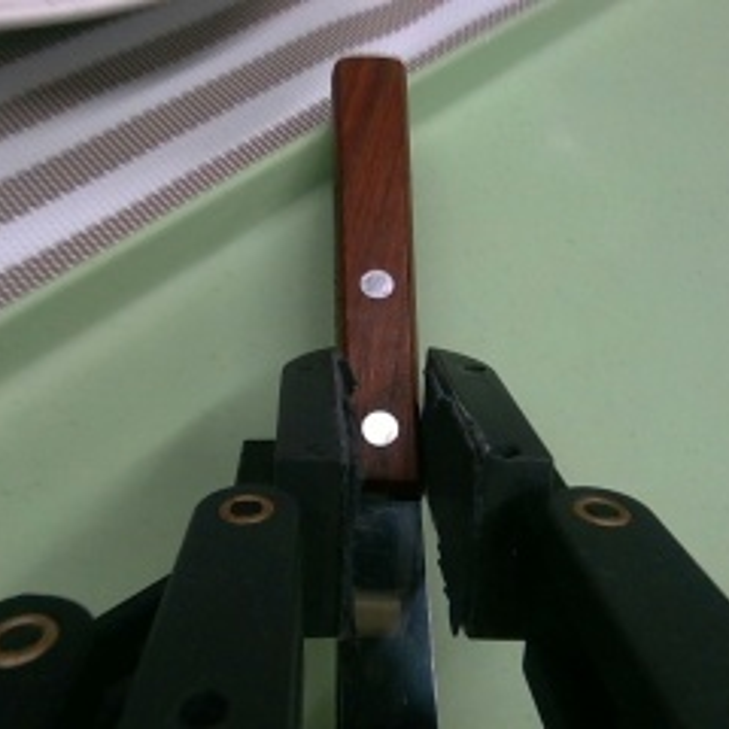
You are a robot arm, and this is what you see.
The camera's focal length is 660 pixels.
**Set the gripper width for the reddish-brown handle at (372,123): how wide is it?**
12 millimetres

